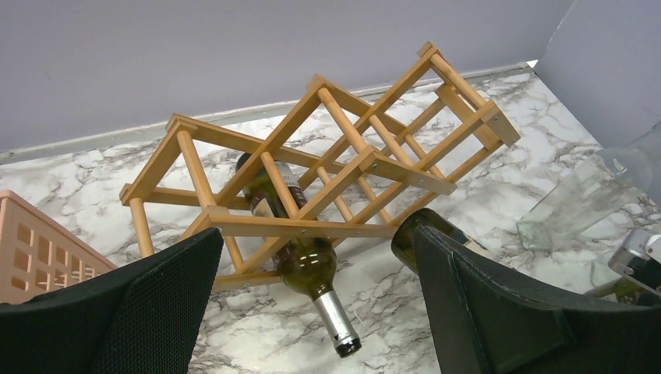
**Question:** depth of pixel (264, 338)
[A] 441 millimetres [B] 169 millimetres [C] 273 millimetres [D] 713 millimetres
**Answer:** [A] 441 millimetres

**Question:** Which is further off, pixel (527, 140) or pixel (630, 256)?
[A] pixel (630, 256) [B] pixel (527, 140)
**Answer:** [B] pixel (527, 140)

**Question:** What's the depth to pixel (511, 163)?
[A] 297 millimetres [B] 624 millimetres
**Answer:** [B] 624 millimetres

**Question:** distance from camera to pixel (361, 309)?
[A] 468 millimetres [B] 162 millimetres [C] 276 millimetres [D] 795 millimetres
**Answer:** [A] 468 millimetres

